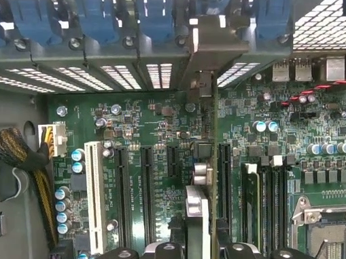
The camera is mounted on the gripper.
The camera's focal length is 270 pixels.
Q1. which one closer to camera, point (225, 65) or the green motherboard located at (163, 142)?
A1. point (225, 65)

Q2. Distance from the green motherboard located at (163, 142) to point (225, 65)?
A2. 102 millimeters

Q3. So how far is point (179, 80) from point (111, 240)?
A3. 141 millimeters

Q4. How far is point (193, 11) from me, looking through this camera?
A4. 103 millimeters

